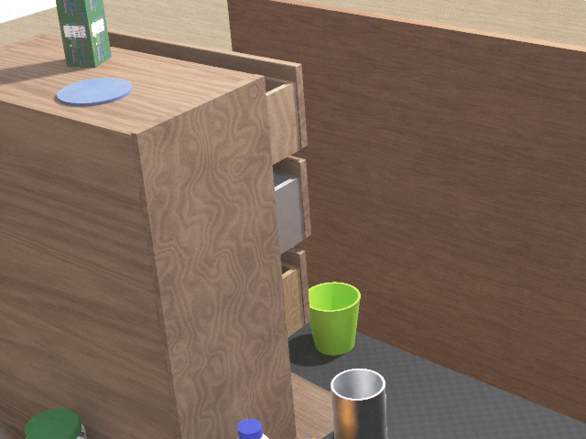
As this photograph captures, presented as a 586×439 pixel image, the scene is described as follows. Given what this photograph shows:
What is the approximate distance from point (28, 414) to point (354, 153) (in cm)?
71.4

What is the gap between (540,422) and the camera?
1.475m

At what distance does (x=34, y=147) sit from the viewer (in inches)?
48.81

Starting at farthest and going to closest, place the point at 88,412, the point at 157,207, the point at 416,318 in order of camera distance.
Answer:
the point at 416,318 > the point at 88,412 > the point at 157,207

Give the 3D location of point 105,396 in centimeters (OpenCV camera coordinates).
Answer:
(-23.7, 22.5, 135.7)

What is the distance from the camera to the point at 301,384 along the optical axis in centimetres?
159.7

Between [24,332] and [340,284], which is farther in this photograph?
[340,284]

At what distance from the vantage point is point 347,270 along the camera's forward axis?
78.51 inches

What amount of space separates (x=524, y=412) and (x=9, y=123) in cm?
79.8

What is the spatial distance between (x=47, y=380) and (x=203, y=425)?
0.254 meters

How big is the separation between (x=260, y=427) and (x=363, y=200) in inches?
26.41

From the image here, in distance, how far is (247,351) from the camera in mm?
1353

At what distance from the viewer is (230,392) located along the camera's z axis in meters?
1.344

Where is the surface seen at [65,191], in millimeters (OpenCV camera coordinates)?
(-262, -32, 1234)

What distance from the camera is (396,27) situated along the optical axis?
5.577 feet

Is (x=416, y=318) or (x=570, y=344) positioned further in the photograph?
(x=416, y=318)

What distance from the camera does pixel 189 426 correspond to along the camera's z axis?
129.7 centimetres
